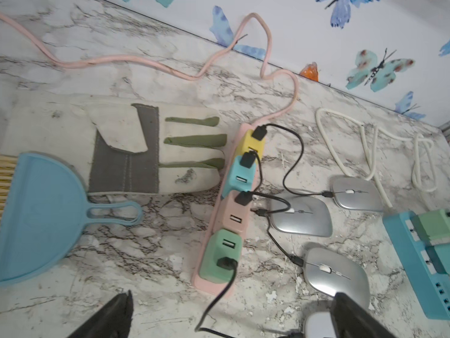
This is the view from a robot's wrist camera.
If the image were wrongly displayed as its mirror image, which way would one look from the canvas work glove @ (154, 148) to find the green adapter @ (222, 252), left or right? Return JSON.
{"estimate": "left"}
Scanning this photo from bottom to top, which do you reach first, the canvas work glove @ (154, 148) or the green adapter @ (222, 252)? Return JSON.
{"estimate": "the green adapter"}
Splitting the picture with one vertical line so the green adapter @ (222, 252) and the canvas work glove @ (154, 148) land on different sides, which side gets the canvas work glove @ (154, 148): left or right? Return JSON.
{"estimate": "left"}
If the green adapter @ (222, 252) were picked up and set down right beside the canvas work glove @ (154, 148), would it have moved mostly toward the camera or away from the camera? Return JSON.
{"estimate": "away from the camera"}
